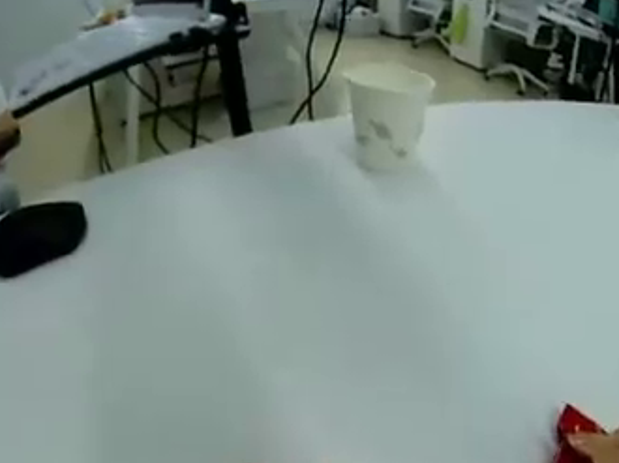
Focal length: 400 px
[request] Which has the lower depth value, pixel (x=30, y=402) or pixel (x=490, y=190)?
[reply] pixel (x=30, y=402)
[request] Which has the lower depth value, pixel (x=364, y=222) or pixel (x=246, y=387)?
[reply] pixel (x=246, y=387)
[request] Which has the lower depth value, pixel (x=451, y=182) or pixel (x=308, y=282)?
[reply] pixel (x=308, y=282)
[request] depth from camera for pixel (x=197, y=6)
Use centimeters.
[reply] 41.1cm
[request] How far off is pixel (x=246, y=387) from pixel (x=364, y=222) in centimeters?
[reply] 15.3cm
[request] Could you work out the distance between pixel (x=451, y=182) and pixel (x=490, y=190) in centimeters?
[reply] 3.7cm
